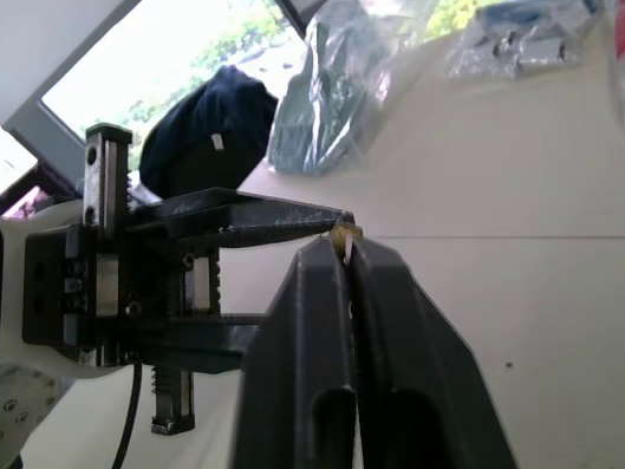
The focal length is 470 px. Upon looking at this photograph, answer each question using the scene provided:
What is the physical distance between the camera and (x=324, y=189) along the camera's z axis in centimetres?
53.6

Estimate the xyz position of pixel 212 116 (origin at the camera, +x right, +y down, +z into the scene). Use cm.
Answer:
(-22.8, -26.8, 104.8)

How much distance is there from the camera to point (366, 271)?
0.08m

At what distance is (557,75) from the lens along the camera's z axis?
40.5 cm

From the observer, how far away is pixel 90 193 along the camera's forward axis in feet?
0.48

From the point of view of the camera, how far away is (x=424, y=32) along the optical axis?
501 mm

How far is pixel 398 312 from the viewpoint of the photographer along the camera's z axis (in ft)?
0.23

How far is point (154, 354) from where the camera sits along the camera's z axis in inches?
5.71

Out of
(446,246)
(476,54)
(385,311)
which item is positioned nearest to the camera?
(385,311)

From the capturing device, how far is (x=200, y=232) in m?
0.13

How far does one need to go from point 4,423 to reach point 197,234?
16.7 cm

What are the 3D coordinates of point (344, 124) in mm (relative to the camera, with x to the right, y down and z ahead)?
(35, -121, 512)

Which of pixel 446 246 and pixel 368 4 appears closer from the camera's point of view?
pixel 446 246

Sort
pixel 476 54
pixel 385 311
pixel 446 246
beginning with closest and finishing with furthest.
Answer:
pixel 385 311 → pixel 446 246 → pixel 476 54

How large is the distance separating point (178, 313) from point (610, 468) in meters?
0.18

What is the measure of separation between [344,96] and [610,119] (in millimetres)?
270

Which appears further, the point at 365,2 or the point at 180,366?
the point at 365,2

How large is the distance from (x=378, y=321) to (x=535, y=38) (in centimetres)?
44.0

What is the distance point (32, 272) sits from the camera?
0.14 metres

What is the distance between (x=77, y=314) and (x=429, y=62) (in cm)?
50.7

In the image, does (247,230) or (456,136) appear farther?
(456,136)

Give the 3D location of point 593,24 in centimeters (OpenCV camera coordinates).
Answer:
(25.3, -19.0, 41.4)
